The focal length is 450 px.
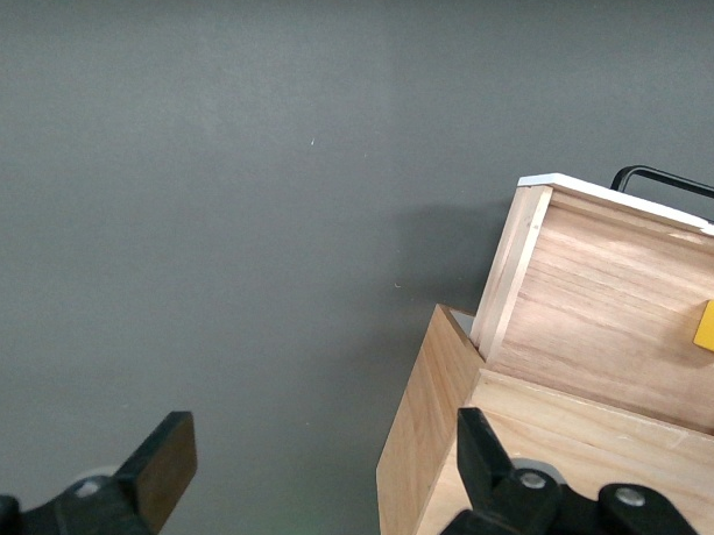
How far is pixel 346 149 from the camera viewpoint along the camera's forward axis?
1.775 feet

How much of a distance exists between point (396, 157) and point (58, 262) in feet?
1.465

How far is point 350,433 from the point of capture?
622mm

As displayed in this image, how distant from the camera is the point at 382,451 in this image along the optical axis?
627mm

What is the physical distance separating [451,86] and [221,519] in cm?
66.9

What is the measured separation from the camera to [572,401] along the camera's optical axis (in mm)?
379

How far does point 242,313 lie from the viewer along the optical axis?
1.919 feet

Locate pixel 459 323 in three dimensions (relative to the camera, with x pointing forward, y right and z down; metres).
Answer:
(0.513, 0.116, 0.064)

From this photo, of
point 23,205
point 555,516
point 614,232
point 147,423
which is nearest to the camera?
point 555,516

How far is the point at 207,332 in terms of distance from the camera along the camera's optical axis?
590 mm

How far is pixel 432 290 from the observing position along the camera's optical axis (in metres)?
0.578

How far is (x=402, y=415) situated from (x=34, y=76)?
60.6 centimetres

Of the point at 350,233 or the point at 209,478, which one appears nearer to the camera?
the point at 350,233

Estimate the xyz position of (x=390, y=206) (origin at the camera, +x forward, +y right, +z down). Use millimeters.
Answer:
(555, 41, -75)

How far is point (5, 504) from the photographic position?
0.099 meters

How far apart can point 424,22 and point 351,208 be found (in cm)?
22.8

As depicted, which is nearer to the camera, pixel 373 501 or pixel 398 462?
pixel 398 462

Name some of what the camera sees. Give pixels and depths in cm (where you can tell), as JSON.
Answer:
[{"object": "block", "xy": [712, 326]}, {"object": "drawer", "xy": [596, 299], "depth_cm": 45.1}]
